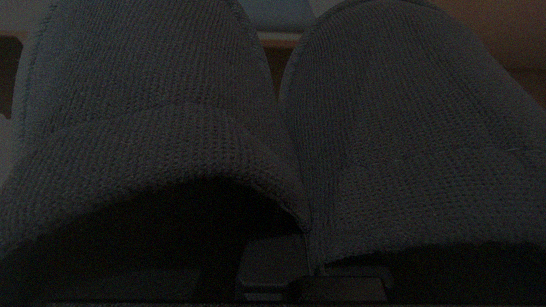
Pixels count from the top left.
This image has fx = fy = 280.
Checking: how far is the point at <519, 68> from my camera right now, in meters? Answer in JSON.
{"estimate_m": 1.152}

